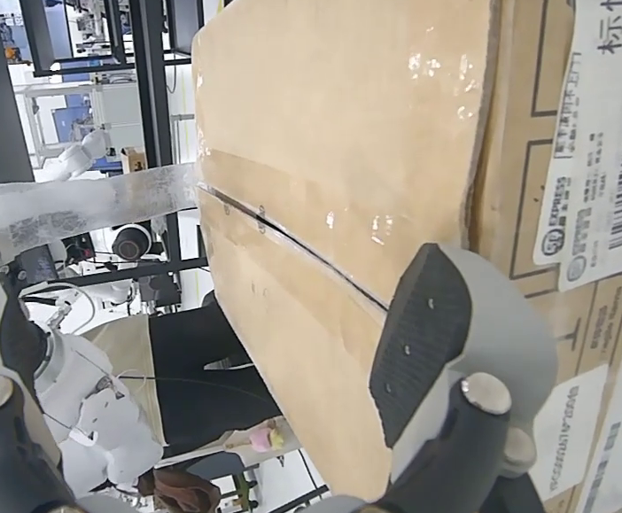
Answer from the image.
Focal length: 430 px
[INFO] point column 577, row 135/point column 155, row 42 closer to camera: point column 577, row 135
[INFO] larger camera distance point column 556, row 311 or point column 482, row 286: point column 556, row 311
[INFO] distance from camera to point column 497, row 54: 3.6 inches
[INFO] which nearer point column 464, row 23 vs point column 595, row 212: point column 464, row 23
[INFO] direct distance point column 556, row 311–point column 577, row 135: 1.9 inches
